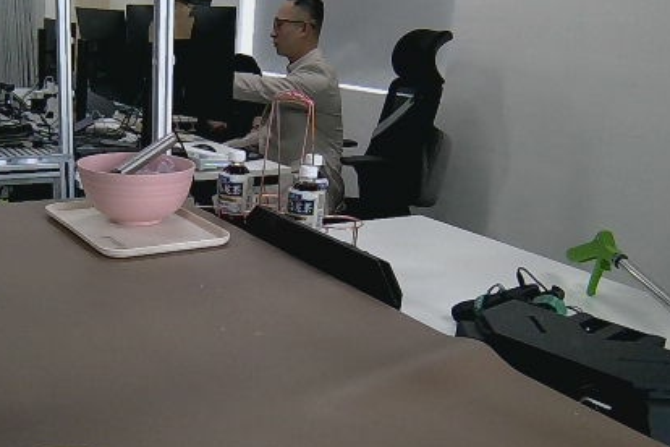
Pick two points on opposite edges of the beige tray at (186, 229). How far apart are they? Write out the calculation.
Actual size ~ 25.7 cm
Opposite edges: (67, 227), (228, 237)
Size in the image = sqrt((228 - 67)**2 + (237 - 227)**2) = 161 px
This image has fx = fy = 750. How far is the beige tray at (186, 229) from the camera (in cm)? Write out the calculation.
Distance from the camera = focal length * actual size / size in the image = 750 * 25.7 / 161 = 119.7 cm
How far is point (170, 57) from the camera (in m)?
1.416
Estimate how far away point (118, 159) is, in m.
1.331
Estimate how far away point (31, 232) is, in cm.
119.1
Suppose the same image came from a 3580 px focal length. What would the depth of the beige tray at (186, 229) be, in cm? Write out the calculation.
Distance from the camera = focal length * actual size / size in the image = 3580 * 25.7 / 161 = 571.5 cm
